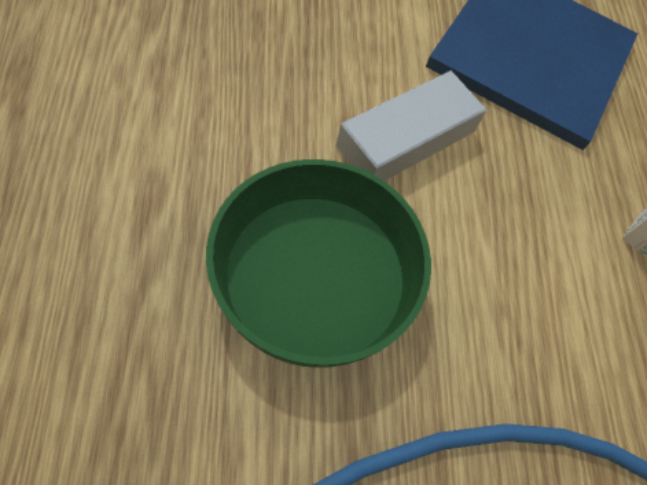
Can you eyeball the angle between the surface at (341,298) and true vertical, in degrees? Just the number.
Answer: 90
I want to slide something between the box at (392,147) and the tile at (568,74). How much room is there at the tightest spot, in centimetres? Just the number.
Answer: 1.1
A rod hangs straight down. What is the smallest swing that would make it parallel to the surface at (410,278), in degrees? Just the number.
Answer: 13
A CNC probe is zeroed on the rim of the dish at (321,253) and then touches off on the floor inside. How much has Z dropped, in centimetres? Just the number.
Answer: 1.8
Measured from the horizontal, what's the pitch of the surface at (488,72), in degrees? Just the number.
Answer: 0
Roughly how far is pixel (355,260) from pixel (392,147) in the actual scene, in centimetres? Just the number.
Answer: 4.7
